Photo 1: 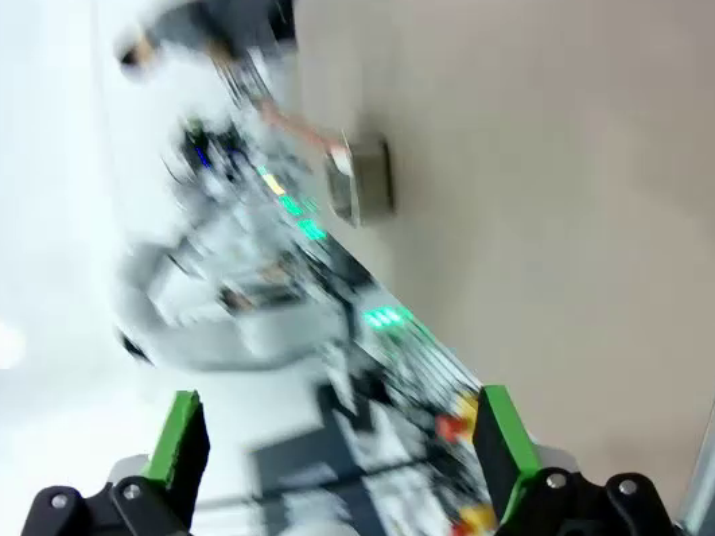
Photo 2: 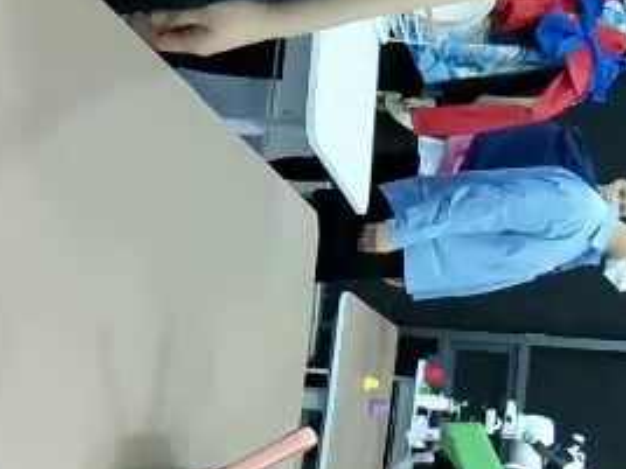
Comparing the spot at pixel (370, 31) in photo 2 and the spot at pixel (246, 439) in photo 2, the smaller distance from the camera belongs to the spot at pixel (246, 439) in photo 2.
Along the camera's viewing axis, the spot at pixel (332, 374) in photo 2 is 214 cm out.
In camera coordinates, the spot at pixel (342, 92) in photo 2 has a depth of 155 cm.
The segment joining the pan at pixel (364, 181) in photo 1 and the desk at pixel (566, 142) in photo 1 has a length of 36 cm.
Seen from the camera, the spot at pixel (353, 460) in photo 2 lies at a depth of 250 cm.
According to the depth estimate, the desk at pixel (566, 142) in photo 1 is 29 cm from the camera.
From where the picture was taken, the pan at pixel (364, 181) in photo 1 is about 63 cm away.
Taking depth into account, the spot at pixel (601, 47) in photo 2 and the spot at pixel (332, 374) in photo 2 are 108 cm apart.
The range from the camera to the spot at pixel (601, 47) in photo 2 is 207 cm.
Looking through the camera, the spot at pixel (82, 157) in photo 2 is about 58 cm away.
